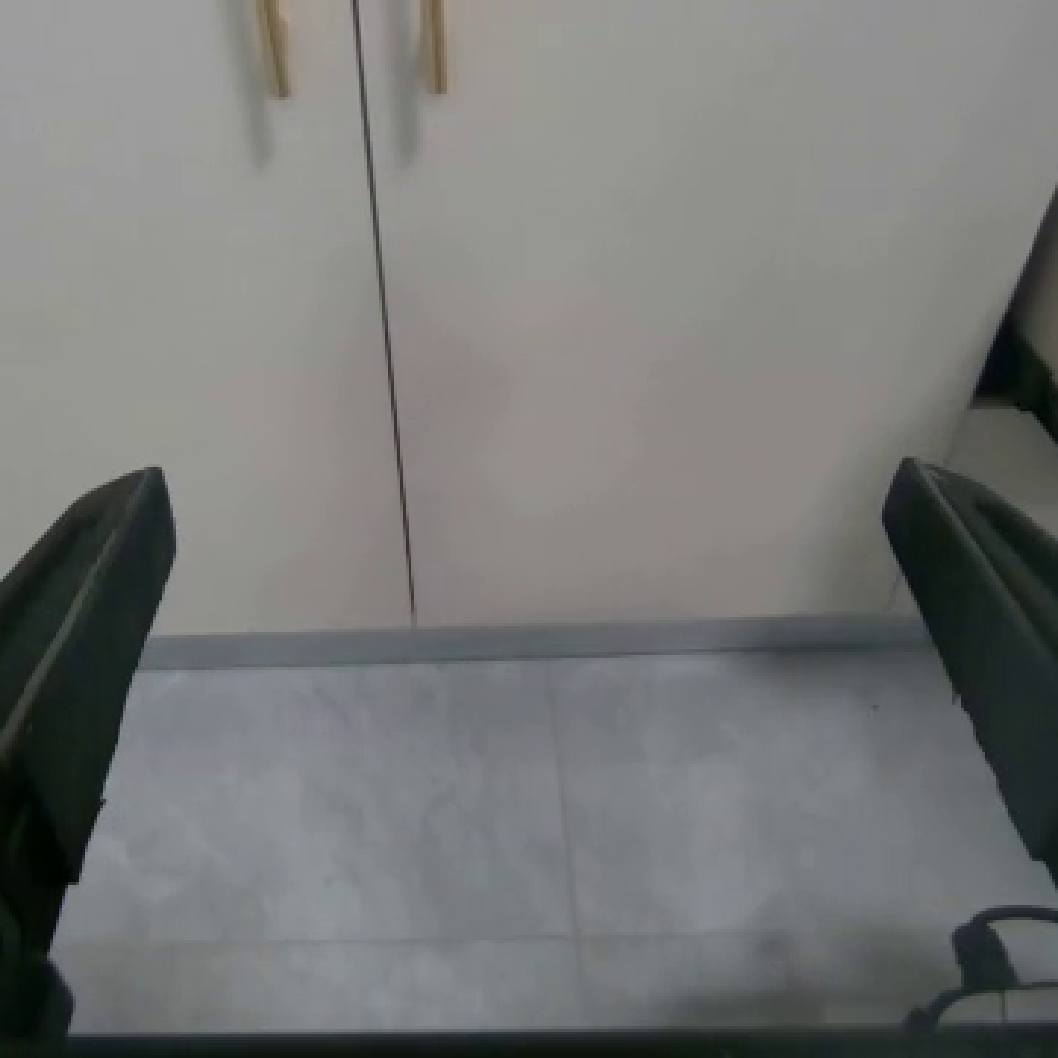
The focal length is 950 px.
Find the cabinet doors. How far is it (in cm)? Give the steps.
Position in the image: (703, 265)
Edges: (392, 311), (1000, 311)
Size in pixels = 1000 − 392 = 608 px
Physical size ≈ 40.7 cm
Depth = focal length × physical size / size in pixels = 950 × 40.7 / 608 = 63.6 cm
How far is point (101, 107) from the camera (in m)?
0.506
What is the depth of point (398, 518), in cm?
74.2
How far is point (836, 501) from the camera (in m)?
0.755
